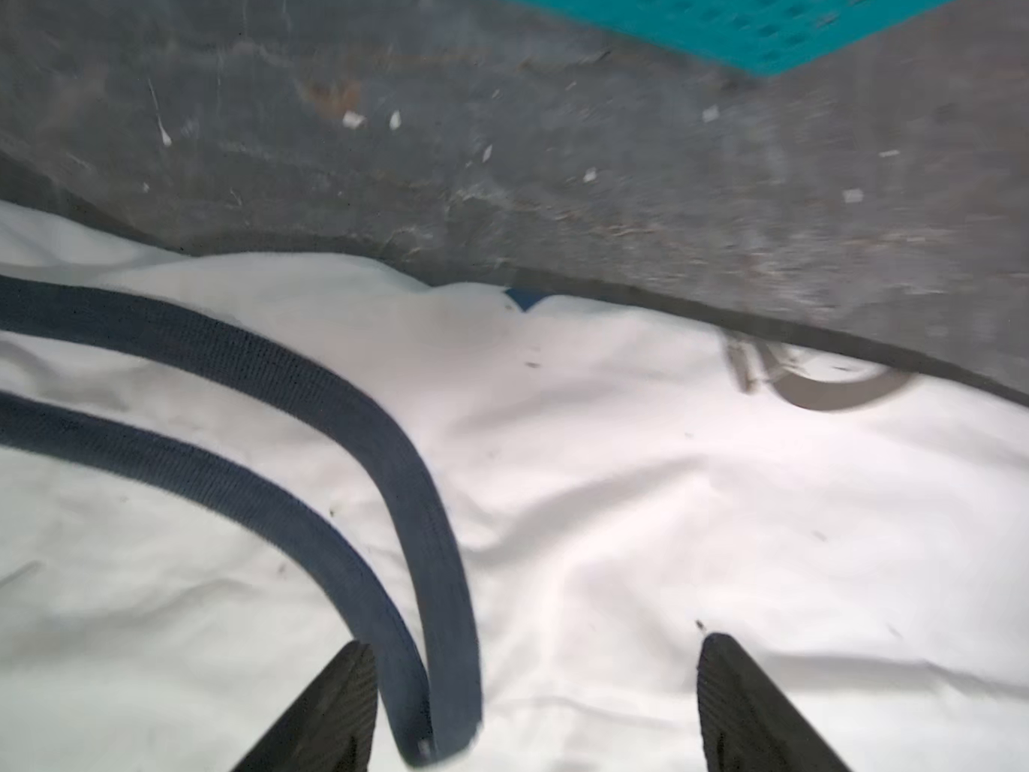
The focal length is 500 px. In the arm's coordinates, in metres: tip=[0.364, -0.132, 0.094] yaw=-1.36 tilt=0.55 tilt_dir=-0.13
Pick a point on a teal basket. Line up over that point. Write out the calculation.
Teal basket: pixel (753, 13)
Going straight down, the gripper lands at: (485, 560)
Offset right in the picture ≈ 0.085 m
Offset up in the picture ≈ 0.171 m
Picture right, in the arm's axes = (cos(yaw), sin(yaw)) = (cos(-1.36), sin(-1.36)) = (0.209, -0.978)
Picture up, in the arm's axes = (-sin(yaw), cos(yaw)) = (0.978, 0.209)
Move = offset right × picture right + offset up × picture up = 0.085 × (0.209, -0.978) + 0.171 × (0.978, 0.209) = (0.185, -0.047) m
New position = tip + move = (0.364, -0.132) + (0.185, -0.047) = (0.549, -0.179) m
Length of the move = √(0.185² + (-0.047)²) = 0.191 m
Lined up before moving (within 0.02 m)? 0.191 ≥ 0.02, so no
